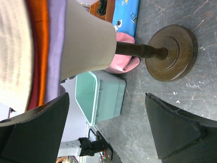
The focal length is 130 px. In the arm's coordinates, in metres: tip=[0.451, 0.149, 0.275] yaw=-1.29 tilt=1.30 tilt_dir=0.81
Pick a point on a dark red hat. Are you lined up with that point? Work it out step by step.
Dark red hat: at (36, 64)
Spot straight below the gripper: (215, 95)
Gap right in the picture ≈ -0.017 m
Gap up in the picture ≈ 0.033 m
Picture right, in the arm's axes = (cos(yaw), sin(yaw)) = (cos(-1.29), sin(-1.29)) = (0.277, -0.961)
Picture up, in the arm's axes = (-sin(yaw), cos(yaw)) = (0.961, 0.277)
Move = gap right × picture right + gap up × picture up = -0.017 × (0.277, -0.961) + 0.033 × (0.961, 0.277) = (0.027, 0.025) m
Target = tip + move = (0.451, 0.149) + (0.027, 0.025) = (0.478, 0.174) m
Length of the move = √(0.027² + 0.025²) = 0.037 m
Lined up (within 0.02 m)? 0.037 ≥ 0.02, so no
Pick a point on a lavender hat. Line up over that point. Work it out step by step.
Lavender hat: at (55, 44)
Spot straight below the gripper: (215, 95)
Gap right in the picture ≈ -0.007 m
Gap up in the picture ≈ 0.053 m
Picture right, in the arm's axes = (cos(yaw), sin(yaw)) = (cos(-1.29), sin(-1.29)) = (0.277, -0.961)
Picture up, in the arm's axes = (-sin(yaw), cos(yaw)) = (0.961, 0.277)
Move = gap right × picture right + gap up × picture up = -0.007 × (0.277, -0.961) + 0.053 × (0.961, 0.277) = (0.049, 0.021) m
Target = tip + move = (0.451, 0.149) + (0.049, 0.021) = (0.500, 0.170) m
Length of the move = √(0.049² + 0.021²) = 0.053 m
Lined up to begin with (within 0.02 m)? 0.053 ≥ 0.02, so no
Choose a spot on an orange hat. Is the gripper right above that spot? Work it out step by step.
Orange hat: at (42, 44)
Spot straight below the gripper: (215, 95)
Gap right in the picture ≈ -0.011 m
Gap up in the picture ≈ 0.052 m
Picture right, in the arm's axes = (cos(yaw), sin(yaw)) = (cos(-1.29), sin(-1.29)) = (0.277, -0.961)
Picture up, in the arm's axes = (-sin(yaw), cos(yaw)) = (0.961, 0.277)
Move = gap right × picture right + gap up × picture up = -0.011 × (0.277, -0.961) + 0.052 × (0.961, 0.277) = (0.047, 0.025) m
Target = tip + move = (0.451, 0.149) + (0.047, 0.025) = (0.498, 0.174) m
Length of the move = √(0.047² + 0.025²) = 0.053 m
Lined up (within 0.02 m)? 0.053 ≥ 0.02, so no
